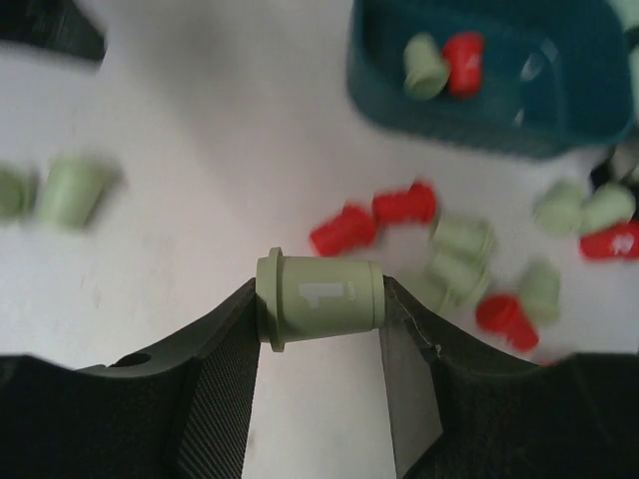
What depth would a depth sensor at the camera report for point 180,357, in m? Roughly 0.076m.
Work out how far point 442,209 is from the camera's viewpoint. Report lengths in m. Approximately 0.332m.
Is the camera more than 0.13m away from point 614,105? Yes.
